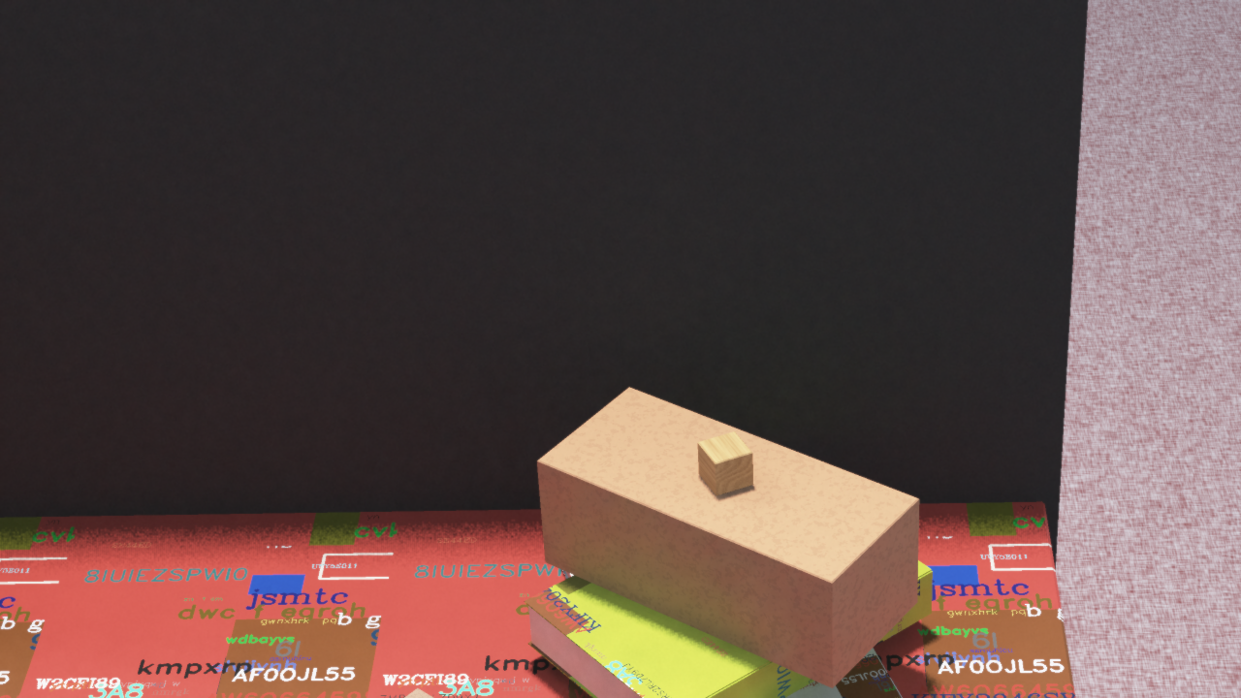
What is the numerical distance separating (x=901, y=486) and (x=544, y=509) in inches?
10.88

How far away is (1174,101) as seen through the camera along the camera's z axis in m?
3.975

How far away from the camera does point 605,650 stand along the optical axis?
5.260 ft

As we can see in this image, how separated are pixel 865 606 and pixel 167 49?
55.3 centimetres

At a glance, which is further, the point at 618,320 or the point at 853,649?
the point at 618,320

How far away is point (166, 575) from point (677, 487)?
38.9cm

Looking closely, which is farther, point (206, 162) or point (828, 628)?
point (206, 162)

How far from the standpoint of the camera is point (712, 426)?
1654 millimetres

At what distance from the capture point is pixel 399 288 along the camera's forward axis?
67.36 inches

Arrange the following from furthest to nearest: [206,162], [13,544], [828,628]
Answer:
[13,544], [206,162], [828,628]

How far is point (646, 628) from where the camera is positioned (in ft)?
5.312

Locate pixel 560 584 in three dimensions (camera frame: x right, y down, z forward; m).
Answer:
(-0.038, 0.151, 1.660)

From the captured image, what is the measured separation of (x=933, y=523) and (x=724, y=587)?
0.809ft

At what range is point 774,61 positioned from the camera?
1607 mm

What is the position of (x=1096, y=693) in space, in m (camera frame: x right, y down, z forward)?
(0.526, 0.381, 2.864)

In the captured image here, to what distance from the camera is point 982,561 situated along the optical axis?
1.737 m

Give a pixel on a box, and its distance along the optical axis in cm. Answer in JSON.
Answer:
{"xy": [737, 553], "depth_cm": 155.7}

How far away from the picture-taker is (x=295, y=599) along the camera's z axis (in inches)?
68.46
